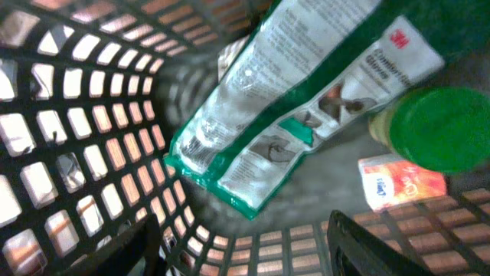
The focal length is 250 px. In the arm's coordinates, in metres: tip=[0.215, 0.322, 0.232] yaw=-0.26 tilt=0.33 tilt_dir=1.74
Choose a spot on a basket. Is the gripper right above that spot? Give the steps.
Basket: pixel (109, 73)
Where the gripper would land: (268, 144)
Gap right in the image: about -0.146 m
Gap up in the image: about 0.071 m
Image right, in the arm's axes = (cos(yaw), sin(yaw)) = (cos(-0.26), sin(-0.26)) = (0.966, -0.257)
Image up, in the arm's axes = (-sin(yaw), cos(yaw)) = (0.257, 0.966)
Move = gap right * image right + gap up * image up = -0.146 * (0.966, -0.257) + 0.071 * (0.257, 0.966) = (-0.123, 0.106) m
Goal = tip + move = (0.215, 0.322) + (-0.123, 0.106) = (0.092, 0.428) m
Length of the move = sqrt((-0.123)^2 + 0.106^2) = 0.162 m
Lined up (within 0.02 m)? 0.162 >= 0.02, so no
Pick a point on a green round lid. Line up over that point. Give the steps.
Green round lid: pixel (439, 127)
Where the gripper would land: (268, 144)
Gap right in the image: about 0.136 m
Gap up in the image: about 0.027 m
Image right, in the arm's axes = (cos(yaw), sin(yaw)) = (cos(-0.26), sin(-0.26)) = (0.966, -0.257)
Image up, in the arm's axes = (-sin(yaw), cos(yaw)) = (0.257, 0.966)
Move = gap right * image right + gap up * image up = 0.136 * (0.966, -0.257) + 0.027 * (0.257, 0.966) = (0.138, -0.009) m
Goal = tip + move = (0.215, 0.322) + (0.138, -0.009) = (0.353, 0.313) m
Length of the move = sqrt(0.138^2 + (-0.009)^2) = 0.138 m
Lined up to begin with (within 0.02 m)? 0.138 >= 0.02, so no
